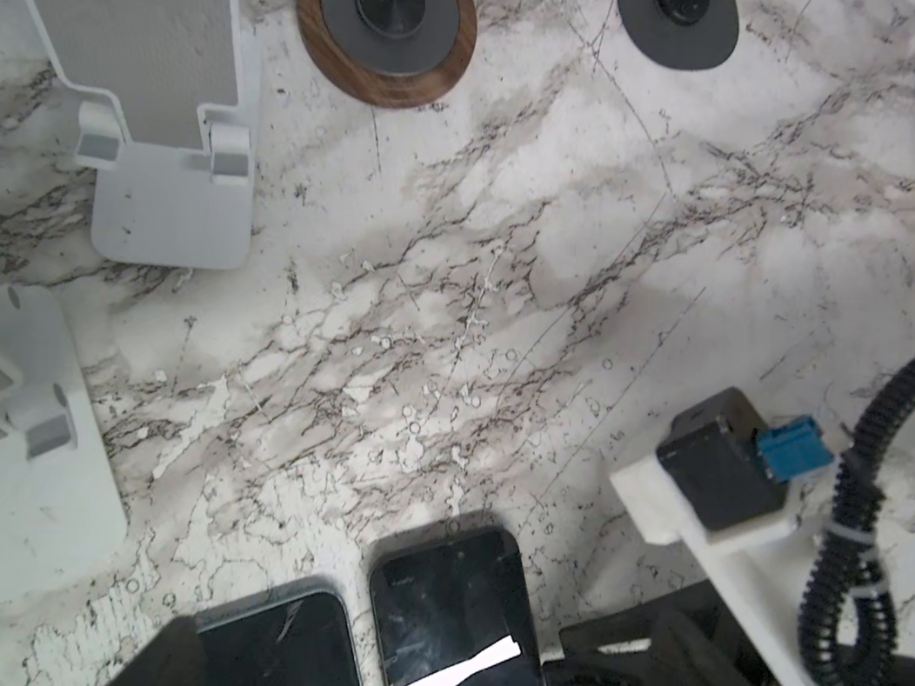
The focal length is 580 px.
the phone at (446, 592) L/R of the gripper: right
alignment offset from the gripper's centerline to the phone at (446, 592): right 0.013 m and down 0.134 m
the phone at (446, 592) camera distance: 0.264 m
